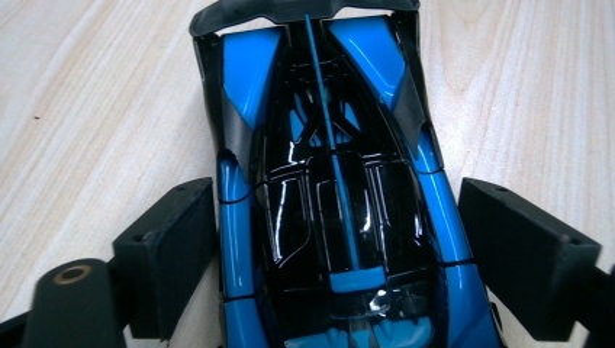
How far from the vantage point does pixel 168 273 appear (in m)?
0.065

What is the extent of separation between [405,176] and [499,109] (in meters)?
0.067

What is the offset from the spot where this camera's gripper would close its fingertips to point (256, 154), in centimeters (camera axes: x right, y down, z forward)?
(-2.3, -1.3, -2.9)

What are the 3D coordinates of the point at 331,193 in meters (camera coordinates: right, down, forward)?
(0.006, 0.005, 0.076)

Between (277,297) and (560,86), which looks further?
(560,86)

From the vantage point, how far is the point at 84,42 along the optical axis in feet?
0.429

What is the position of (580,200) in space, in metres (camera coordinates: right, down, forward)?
(0.093, 0.009, 0.106)

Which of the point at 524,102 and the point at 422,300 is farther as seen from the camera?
the point at 524,102

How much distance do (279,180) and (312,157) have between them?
0.010 m

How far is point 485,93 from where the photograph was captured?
0.121 metres

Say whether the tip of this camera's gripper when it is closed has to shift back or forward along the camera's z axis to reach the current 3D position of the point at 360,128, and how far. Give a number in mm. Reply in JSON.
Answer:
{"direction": "back", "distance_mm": 37}

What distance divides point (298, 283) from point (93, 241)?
7.6 cm

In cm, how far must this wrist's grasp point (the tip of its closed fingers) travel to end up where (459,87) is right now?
6.5

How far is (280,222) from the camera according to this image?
0.258ft

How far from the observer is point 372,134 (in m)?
0.076

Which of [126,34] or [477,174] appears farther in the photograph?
[126,34]

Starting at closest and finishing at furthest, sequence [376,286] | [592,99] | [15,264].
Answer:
[376,286]
[15,264]
[592,99]

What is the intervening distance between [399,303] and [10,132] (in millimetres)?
146

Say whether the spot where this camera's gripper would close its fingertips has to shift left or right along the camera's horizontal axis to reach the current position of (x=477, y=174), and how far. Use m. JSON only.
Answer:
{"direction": "right", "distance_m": 0.050}

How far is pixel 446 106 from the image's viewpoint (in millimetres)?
119

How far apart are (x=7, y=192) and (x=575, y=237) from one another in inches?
6.40

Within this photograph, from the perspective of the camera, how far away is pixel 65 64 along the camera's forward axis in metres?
0.127

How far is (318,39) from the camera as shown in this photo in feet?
0.274

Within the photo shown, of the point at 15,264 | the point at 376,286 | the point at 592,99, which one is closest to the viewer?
the point at 376,286

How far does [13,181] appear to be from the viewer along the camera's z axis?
110mm

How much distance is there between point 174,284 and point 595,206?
5.20 inches

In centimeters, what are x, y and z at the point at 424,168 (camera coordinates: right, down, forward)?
(3.0, -0.1, 8.0)
